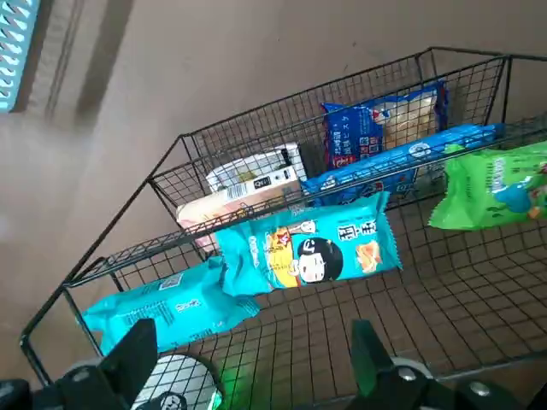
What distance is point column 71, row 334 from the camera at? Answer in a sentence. Relative to the camera, point column 71, row 334 sits at a depth of 69.2cm.
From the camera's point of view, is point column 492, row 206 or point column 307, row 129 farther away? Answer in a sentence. Of point column 307, row 129 and point column 492, row 206, the more distant from the viewpoint is point column 307, row 129.
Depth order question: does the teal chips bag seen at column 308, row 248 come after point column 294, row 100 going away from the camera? no
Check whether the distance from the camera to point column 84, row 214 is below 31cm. no
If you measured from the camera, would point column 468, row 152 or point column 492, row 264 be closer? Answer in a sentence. In the comparison between point column 468, row 152 and point column 492, row 264, the closer to the camera is point column 468, row 152.
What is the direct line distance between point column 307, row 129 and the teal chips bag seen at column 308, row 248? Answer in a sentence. In the real scene, point column 307, row 129 and the teal chips bag seen at column 308, row 248 are separated by 37.9cm, point to point.
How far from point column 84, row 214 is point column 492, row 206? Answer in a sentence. The real-world distance between point column 492, row 206 and point column 84, row 214 is approximately 65.3cm.
